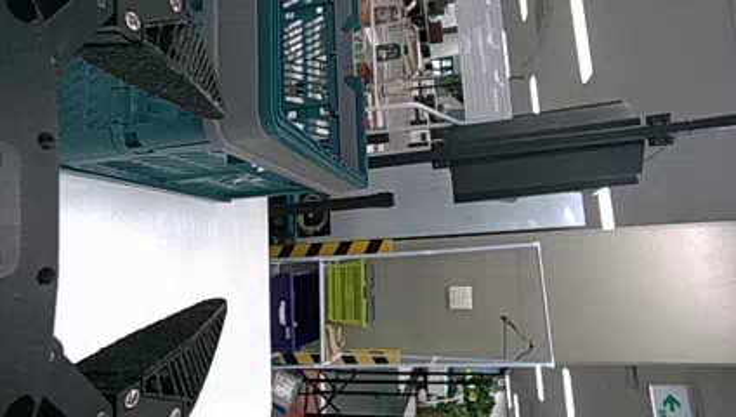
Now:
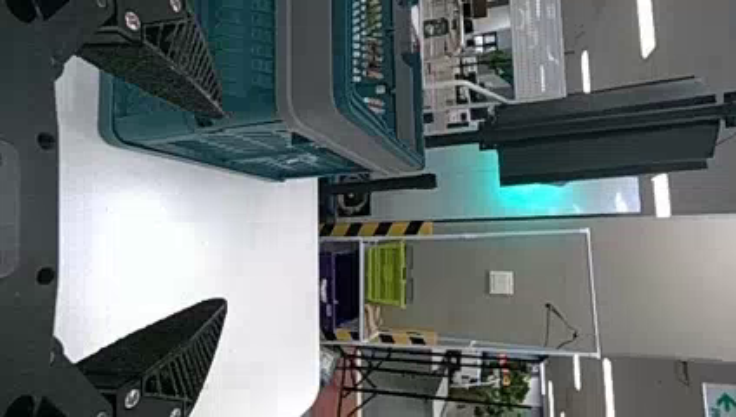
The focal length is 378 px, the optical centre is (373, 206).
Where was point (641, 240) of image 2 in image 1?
[587, 252]
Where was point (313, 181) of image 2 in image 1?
[262, 201]
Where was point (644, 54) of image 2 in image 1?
[584, 80]
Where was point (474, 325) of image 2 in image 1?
[437, 342]
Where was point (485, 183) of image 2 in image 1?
[441, 200]
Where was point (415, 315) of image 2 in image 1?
[377, 334]
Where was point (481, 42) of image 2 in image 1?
[438, 66]
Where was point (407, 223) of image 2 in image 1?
[367, 241]
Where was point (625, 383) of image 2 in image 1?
[583, 390]
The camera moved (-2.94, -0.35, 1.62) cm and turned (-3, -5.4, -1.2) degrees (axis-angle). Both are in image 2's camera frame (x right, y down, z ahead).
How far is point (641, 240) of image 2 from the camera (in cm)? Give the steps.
Same point in image 1: (587, 252)
Lens distortion: small
With the camera's turn undone = (587, 252) rotated by (3, 5.4, 1.2) degrees = (635, 239)
Parallax in x = 635 - 641 = -6 px, too small to triangulate
Depth ≈ 190.3 cm
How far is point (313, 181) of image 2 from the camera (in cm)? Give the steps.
Same point in image 1: (262, 201)
Lens distortion: small
With the camera's turn undone = (262, 201) rotated by (3, 5.4, 1.2) degrees = (300, 180)
Parallax in x = 300 - 313 = -13 px
Pixels from centre = 300 - 373 = -73 px
Depth = (focal length × move right - pixels from centre × move ahead) / parallax = (378 × (-2.94) - (-73) × 1.62) / (-13) = (-1111.32 - (-118.26)) / (-13) = -993.06 / (-13) = 76.4 cm
